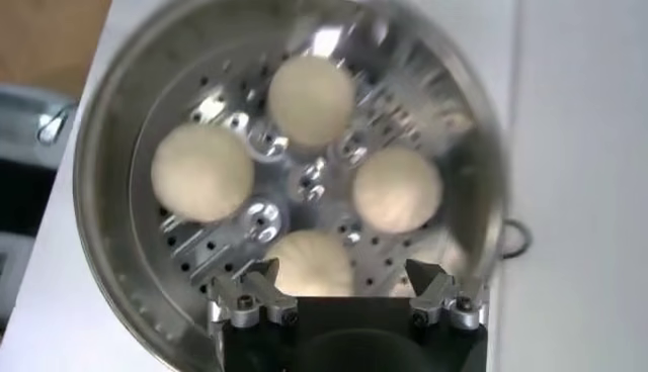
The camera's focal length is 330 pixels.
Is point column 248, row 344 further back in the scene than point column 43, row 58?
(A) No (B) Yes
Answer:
(A)
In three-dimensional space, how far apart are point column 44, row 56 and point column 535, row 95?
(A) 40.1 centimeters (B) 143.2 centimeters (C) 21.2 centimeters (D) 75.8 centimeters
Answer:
(B)
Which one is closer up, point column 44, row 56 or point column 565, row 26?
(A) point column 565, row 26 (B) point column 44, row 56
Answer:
(A)
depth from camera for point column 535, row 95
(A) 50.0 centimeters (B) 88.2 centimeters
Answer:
(A)
